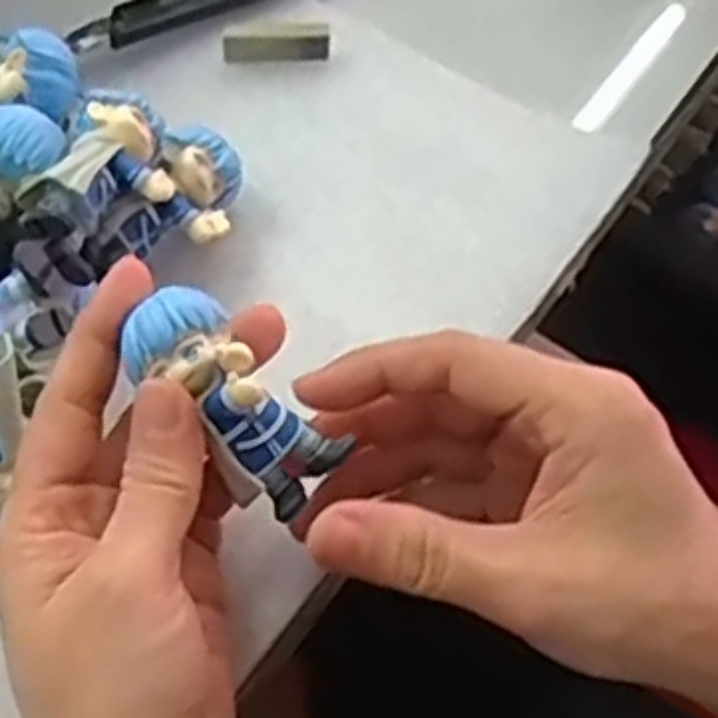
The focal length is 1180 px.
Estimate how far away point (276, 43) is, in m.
0.406
